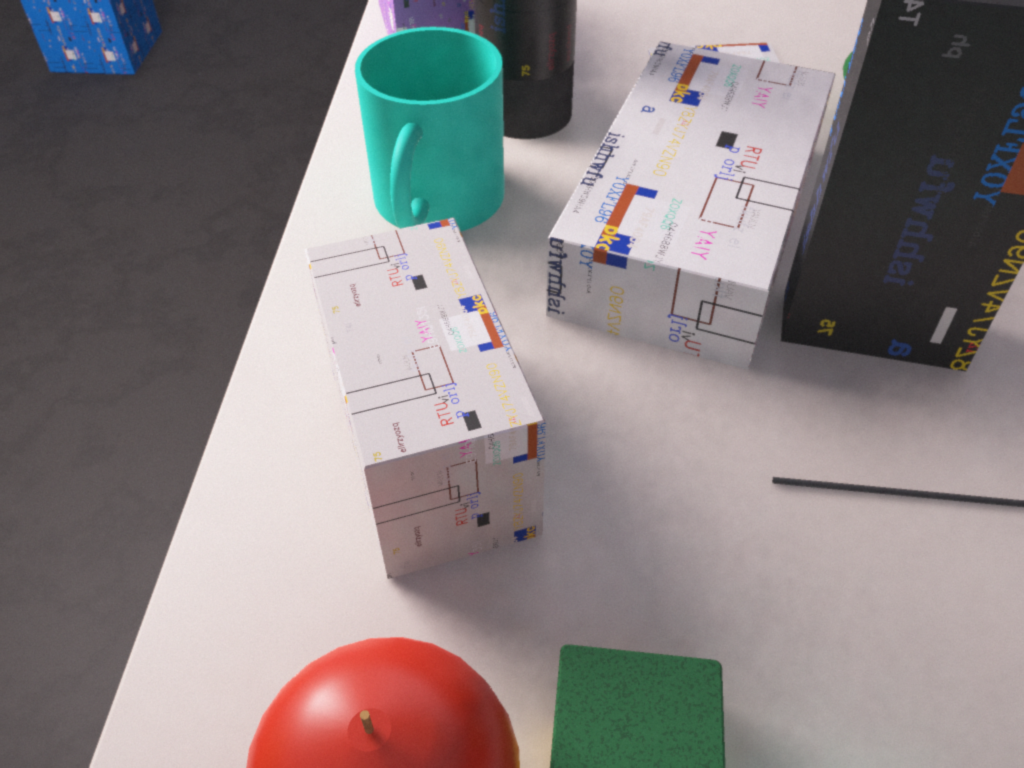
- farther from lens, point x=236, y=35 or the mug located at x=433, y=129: Point x=236, y=35
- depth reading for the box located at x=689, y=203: 45 cm
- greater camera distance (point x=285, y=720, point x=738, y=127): Point x=738, y=127
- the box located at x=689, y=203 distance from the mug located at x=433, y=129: 13 cm
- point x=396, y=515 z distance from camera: 35 cm
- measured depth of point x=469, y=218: 52 cm
